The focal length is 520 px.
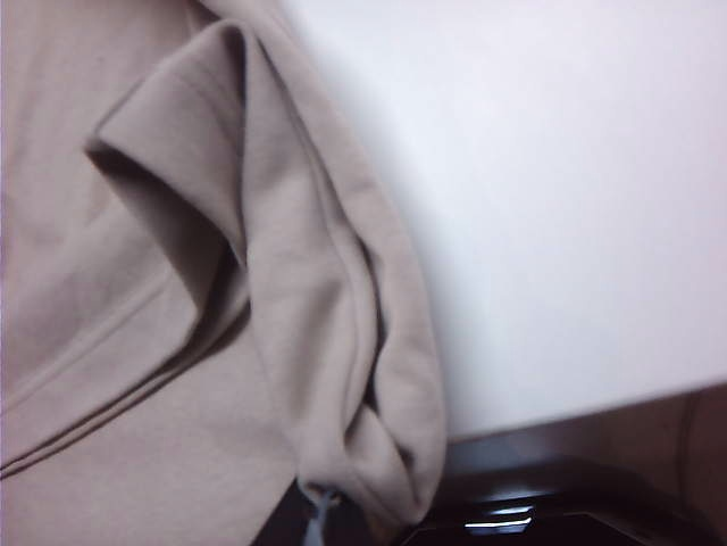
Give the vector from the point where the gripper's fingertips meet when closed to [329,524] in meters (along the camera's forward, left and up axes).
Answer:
(-0.016, -0.003, -0.002)

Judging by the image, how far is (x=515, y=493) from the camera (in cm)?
84.4

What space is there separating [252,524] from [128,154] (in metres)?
0.094

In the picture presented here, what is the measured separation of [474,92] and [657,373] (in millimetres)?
68

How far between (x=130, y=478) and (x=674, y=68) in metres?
0.180

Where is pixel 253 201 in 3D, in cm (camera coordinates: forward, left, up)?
(12.4, 2.8, 1.7)

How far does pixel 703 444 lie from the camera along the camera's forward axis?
2.315 feet

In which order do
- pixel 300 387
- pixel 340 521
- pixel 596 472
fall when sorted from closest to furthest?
pixel 340 521, pixel 300 387, pixel 596 472

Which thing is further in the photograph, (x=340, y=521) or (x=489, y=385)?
(x=489, y=385)

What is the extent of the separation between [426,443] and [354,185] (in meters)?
0.057

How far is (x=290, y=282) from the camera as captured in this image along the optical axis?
11.7cm

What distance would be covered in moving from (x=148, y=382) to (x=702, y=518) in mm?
814

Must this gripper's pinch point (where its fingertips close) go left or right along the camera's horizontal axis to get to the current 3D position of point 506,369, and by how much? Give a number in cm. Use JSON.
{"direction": "right", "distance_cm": 3.8}

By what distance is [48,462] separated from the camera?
19.1 cm

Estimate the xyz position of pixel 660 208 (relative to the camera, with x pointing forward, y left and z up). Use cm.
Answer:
(9.5, -5.3, 1.1)

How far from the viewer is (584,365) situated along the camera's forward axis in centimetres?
10.2

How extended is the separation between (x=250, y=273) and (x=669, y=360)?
0.289 feet

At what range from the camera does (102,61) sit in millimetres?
191

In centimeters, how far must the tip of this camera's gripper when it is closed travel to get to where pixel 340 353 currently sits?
2.5

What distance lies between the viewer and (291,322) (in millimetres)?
114

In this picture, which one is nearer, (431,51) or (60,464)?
(431,51)

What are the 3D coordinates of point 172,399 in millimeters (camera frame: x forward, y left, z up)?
(155, 59, -38)

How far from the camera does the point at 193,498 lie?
0.478 ft

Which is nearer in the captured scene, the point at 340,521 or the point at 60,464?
the point at 340,521

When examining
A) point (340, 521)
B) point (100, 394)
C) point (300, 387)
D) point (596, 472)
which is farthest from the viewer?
point (596, 472)

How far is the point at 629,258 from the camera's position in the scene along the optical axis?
0.098 m

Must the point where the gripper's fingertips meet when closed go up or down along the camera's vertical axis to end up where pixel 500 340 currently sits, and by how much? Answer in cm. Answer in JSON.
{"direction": "up", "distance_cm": 2.2}
